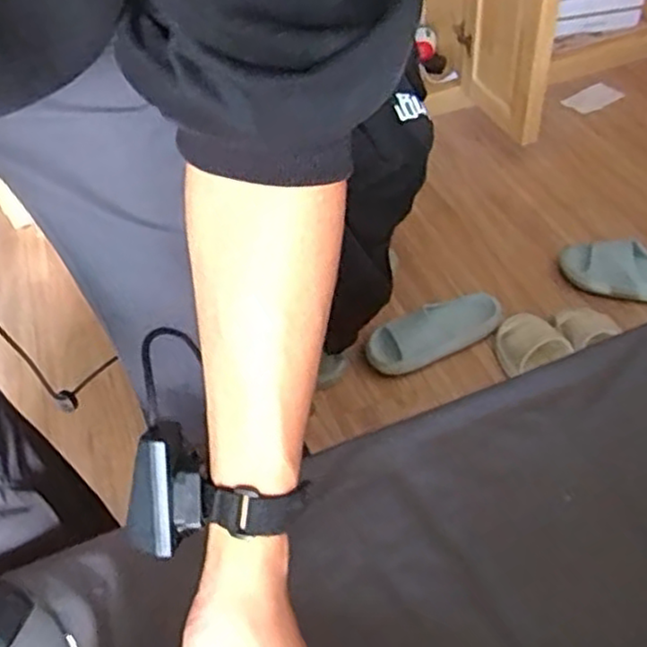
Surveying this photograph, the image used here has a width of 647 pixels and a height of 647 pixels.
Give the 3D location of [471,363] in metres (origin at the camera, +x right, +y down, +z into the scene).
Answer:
(0.262, 0.071, 1.269)

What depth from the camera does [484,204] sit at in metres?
1.617

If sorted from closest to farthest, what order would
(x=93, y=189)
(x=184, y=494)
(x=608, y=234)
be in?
(x=184, y=494), (x=93, y=189), (x=608, y=234)

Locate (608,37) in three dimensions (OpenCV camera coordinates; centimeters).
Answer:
(80.1, -80.7, 202.8)

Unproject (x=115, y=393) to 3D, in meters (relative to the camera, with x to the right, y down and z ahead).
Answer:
(-0.380, 0.128, 1.288)

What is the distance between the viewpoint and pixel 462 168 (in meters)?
1.745

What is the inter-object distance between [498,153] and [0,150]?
56.10 inches

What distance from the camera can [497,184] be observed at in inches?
65.81

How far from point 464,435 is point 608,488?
135mm

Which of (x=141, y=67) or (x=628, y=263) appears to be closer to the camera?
(x=141, y=67)

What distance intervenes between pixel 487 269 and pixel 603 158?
0.501m

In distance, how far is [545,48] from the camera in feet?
5.055

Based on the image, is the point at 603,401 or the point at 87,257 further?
the point at 603,401

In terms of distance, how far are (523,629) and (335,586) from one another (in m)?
0.150

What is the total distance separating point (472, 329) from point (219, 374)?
970 millimetres

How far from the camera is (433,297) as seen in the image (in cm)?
139.0

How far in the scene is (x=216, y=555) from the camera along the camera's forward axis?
38.8cm

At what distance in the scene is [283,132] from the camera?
30.4 centimetres

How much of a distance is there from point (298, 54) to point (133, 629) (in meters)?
0.496

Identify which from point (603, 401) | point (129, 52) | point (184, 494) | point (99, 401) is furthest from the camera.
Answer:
point (99, 401)

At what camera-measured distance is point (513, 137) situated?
167.9cm

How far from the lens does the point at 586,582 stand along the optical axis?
58.3 cm
